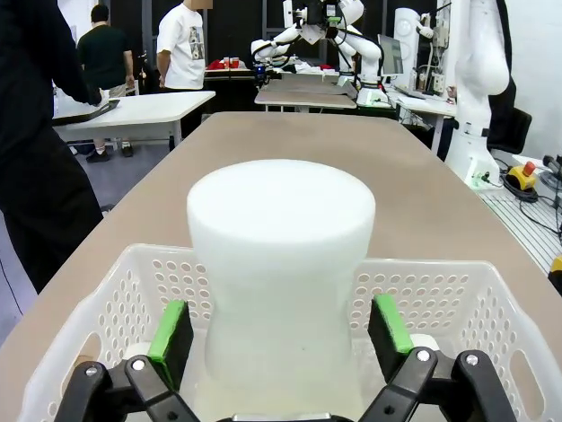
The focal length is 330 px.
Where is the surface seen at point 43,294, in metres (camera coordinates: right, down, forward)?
(-0.247, 0.086, 0.267)

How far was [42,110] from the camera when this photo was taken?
70.5 centimetres

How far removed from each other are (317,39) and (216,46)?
4.09 metres

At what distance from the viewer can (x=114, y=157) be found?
321.8 cm

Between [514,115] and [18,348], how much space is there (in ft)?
9.80

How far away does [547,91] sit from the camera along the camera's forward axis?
82.04 inches

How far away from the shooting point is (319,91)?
7.406 ft

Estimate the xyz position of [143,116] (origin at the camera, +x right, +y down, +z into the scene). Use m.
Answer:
(-0.476, -0.329, 1.026)

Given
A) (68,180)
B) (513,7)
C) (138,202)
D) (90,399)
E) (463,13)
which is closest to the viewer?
(90,399)

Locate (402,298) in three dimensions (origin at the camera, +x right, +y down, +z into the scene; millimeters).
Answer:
(92, 66, 228)

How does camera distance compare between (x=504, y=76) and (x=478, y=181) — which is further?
(x=478, y=181)

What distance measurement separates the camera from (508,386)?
0.15 m

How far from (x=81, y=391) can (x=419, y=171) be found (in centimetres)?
62.7

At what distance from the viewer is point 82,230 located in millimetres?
887

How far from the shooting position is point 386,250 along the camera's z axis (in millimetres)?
360

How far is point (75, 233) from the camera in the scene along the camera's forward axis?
0.87 meters

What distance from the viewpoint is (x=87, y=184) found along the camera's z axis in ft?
2.99

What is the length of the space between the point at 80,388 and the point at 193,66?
2405 mm

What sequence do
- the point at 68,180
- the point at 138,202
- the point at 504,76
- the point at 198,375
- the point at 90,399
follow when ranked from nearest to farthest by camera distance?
the point at 90,399, the point at 198,375, the point at 138,202, the point at 504,76, the point at 68,180

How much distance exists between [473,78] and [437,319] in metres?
0.76

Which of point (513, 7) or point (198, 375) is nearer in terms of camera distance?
point (198, 375)

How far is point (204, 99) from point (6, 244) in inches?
74.18

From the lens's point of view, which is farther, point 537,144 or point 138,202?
point 537,144
